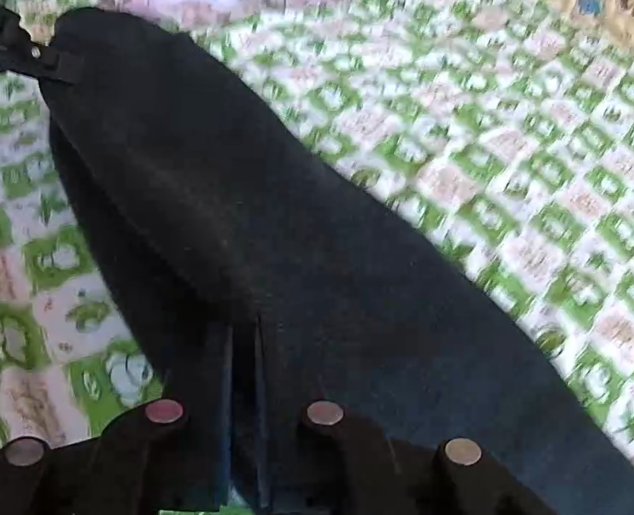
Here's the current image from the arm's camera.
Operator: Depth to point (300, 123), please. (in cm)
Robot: about 32.9 centimetres
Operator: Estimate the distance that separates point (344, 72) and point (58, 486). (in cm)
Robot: about 38.9 centimetres
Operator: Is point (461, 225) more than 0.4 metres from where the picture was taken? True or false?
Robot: false
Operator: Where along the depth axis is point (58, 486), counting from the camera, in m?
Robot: about 0.060 metres
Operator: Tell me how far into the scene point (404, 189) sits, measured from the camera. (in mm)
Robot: about 295 millimetres
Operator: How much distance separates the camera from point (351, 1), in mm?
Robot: about 490 millimetres
